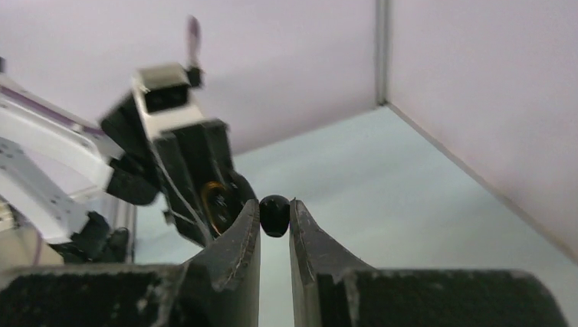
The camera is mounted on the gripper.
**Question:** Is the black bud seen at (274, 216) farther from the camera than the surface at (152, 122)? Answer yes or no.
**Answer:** no

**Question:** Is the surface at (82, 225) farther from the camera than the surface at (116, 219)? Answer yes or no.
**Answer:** no

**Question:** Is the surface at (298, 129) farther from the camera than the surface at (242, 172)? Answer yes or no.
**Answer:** yes

